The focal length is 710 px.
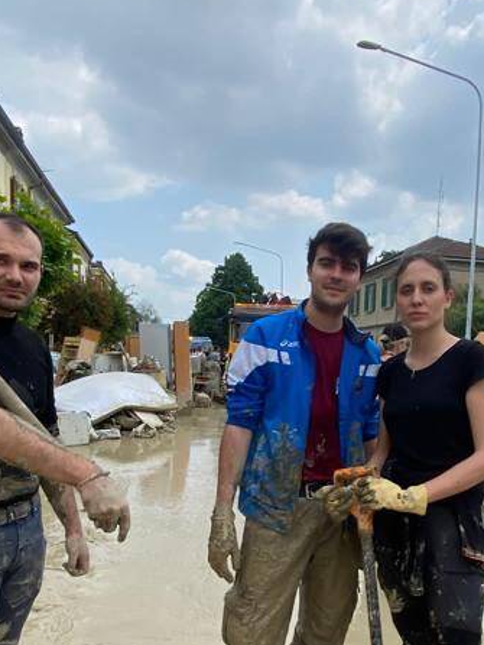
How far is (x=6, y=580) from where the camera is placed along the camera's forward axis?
2162mm

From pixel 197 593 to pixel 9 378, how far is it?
274 cm

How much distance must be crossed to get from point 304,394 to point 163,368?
1944 cm

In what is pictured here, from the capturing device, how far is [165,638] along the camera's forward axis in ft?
12.0

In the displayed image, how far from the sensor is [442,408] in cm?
205

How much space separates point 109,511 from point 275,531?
58 centimetres

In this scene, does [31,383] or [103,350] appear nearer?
[31,383]

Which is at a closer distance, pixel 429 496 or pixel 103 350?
pixel 429 496

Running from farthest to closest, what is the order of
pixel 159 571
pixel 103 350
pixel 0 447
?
pixel 103 350, pixel 159 571, pixel 0 447

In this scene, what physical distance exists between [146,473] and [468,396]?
7.27m

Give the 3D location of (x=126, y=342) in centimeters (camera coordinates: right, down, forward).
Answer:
(-366, 77, 2359)

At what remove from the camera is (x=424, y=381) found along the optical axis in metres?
2.13

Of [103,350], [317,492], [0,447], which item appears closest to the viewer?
[0,447]

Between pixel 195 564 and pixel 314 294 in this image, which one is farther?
pixel 195 564

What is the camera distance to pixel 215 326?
188 feet

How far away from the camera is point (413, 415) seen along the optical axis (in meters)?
2.10

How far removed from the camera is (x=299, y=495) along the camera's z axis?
2.22 metres

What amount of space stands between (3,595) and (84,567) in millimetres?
244

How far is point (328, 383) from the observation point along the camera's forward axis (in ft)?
7.67

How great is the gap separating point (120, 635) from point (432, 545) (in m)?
2.33

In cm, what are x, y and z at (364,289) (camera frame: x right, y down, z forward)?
(799, -190, 4578)

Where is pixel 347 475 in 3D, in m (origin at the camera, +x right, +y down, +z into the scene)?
(0.31, 0.45, 2.03)

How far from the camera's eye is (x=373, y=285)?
45764 millimetres
